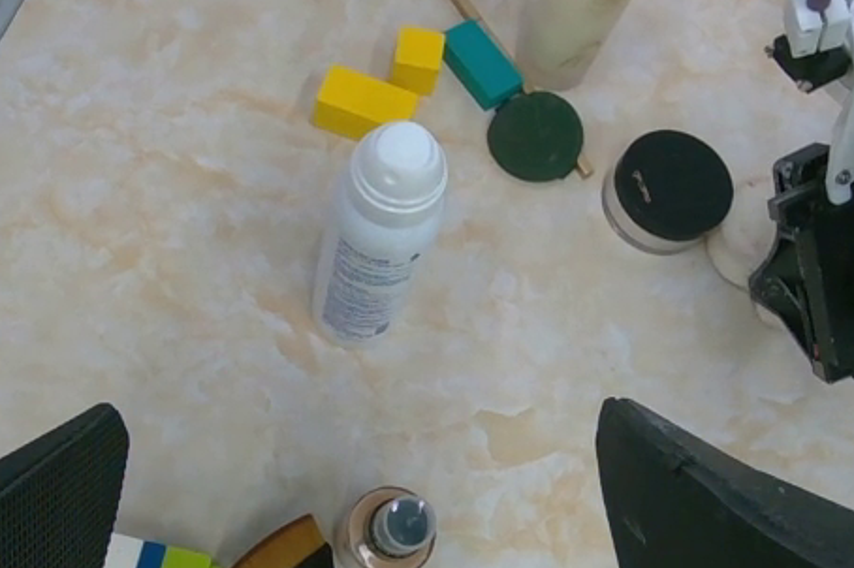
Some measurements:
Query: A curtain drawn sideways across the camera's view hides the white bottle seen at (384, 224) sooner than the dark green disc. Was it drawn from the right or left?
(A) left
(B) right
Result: (A) left
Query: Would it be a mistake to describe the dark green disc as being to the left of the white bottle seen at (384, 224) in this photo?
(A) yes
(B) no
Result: (A) yes
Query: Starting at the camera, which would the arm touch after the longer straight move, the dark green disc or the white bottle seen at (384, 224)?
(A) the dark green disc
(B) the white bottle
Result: (A) the dark green disc
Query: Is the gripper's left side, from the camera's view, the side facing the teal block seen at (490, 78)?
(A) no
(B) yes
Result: (A) no
